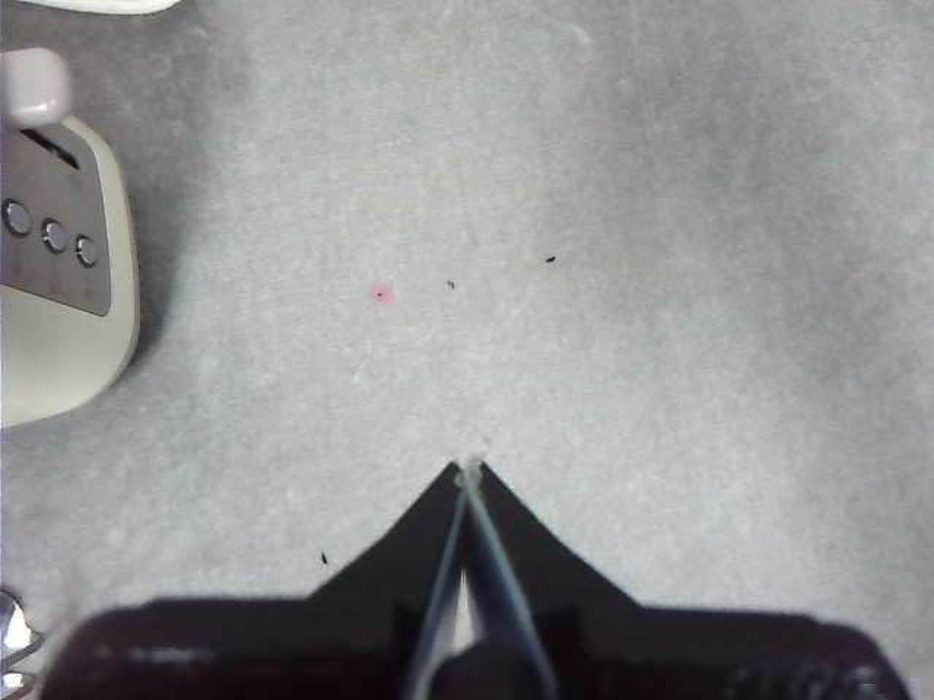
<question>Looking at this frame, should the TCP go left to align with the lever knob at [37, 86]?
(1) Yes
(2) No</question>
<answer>1</answer>
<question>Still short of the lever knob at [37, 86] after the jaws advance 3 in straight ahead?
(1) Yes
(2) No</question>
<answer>1</answer>
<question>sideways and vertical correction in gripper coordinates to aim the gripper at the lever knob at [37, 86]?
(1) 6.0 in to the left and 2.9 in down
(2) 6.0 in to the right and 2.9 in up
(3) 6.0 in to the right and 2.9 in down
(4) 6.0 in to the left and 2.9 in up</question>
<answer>4</answer>
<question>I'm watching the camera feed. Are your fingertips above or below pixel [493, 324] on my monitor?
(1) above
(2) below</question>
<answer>2</answer>
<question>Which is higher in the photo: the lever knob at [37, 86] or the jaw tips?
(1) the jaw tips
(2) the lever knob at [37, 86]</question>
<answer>2</answer>
